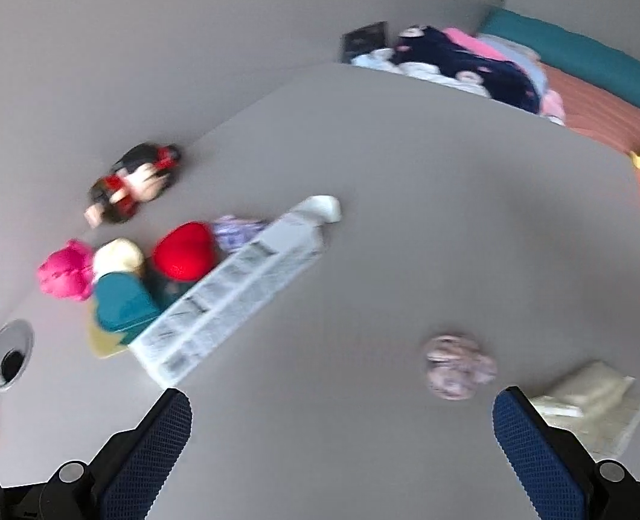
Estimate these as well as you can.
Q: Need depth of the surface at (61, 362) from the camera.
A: roughly 217 mm
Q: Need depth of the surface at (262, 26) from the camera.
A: roughly 402 mm
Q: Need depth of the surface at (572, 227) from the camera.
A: roughly 283 mm
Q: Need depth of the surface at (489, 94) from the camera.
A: roughly 581 mm
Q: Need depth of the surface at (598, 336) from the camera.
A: roughly 209 mm
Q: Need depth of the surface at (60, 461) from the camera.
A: roughly 169 mm
